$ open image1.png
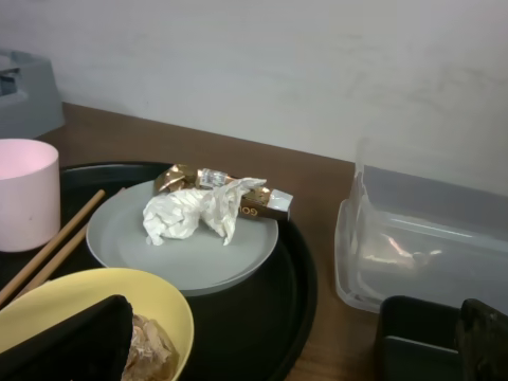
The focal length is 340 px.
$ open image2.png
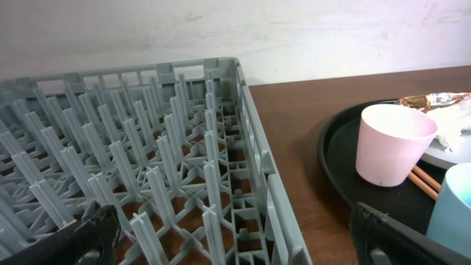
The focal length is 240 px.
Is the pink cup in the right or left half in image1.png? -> Left.
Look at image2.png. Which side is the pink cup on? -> Right.
